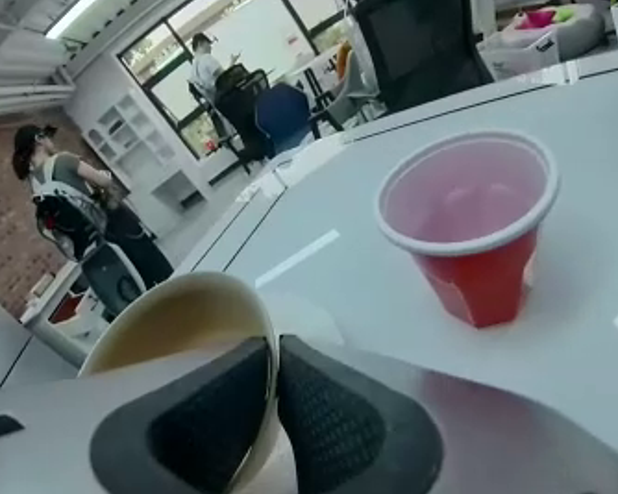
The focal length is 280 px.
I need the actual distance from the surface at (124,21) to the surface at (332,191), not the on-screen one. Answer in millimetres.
4503
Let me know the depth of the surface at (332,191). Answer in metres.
0.321
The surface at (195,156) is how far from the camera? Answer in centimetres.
411.9
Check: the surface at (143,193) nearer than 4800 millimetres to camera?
Yes.
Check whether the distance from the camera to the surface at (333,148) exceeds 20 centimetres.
Yes.
